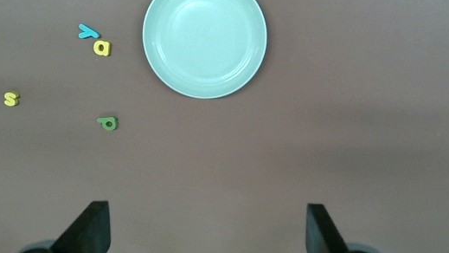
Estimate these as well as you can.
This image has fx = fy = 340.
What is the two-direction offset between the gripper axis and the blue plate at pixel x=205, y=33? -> 1.2 inches left, 4.1 inches up
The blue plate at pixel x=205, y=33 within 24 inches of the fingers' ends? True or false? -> true
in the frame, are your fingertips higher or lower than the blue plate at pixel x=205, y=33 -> lower
